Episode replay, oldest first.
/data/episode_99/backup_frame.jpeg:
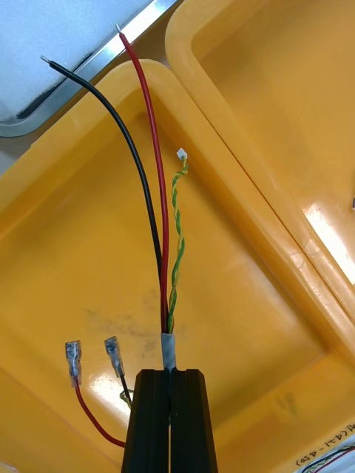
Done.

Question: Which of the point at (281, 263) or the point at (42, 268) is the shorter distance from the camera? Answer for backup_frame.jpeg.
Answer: Closer: the point at (281, 263)

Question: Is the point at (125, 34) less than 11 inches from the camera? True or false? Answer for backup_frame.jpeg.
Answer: True.

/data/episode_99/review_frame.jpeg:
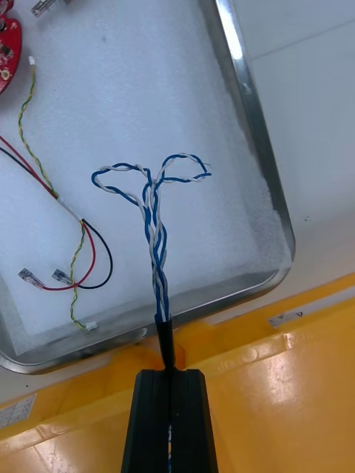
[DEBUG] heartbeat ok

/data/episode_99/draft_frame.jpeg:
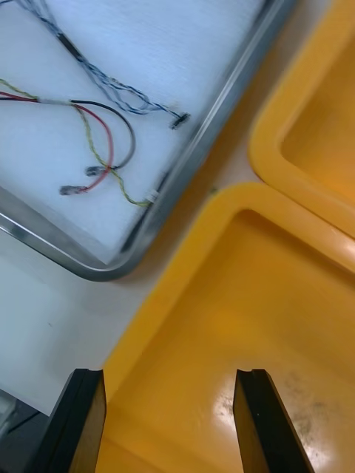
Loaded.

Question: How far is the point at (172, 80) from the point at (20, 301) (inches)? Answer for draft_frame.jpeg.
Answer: Roughly 9.0 inches.

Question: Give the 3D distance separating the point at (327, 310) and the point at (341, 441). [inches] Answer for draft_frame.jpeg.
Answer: Around 5.1 inches.

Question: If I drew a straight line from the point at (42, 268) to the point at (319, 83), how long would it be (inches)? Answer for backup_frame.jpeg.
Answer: Estimated: 11.1 inches.

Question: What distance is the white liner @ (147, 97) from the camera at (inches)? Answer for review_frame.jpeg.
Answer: I'd say 8.7 inches.

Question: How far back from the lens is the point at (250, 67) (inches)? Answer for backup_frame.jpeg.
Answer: Maybe 9.0 inches.

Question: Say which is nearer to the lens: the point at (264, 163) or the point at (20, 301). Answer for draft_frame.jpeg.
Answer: The point at (264, 163), by the look of it.

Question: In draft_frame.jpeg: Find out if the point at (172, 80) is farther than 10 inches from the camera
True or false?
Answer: False.

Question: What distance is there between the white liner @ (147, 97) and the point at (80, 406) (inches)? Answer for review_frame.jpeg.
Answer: About 9.2 inches, straight-line.

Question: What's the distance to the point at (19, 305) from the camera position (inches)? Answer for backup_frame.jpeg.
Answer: The point at (19, 305) sits about 10.5 inches away.

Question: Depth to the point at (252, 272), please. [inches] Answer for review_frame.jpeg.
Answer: Somewhere near 9.6 inches.

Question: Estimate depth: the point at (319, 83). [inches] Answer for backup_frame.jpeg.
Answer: 9.3 inches, roughly.

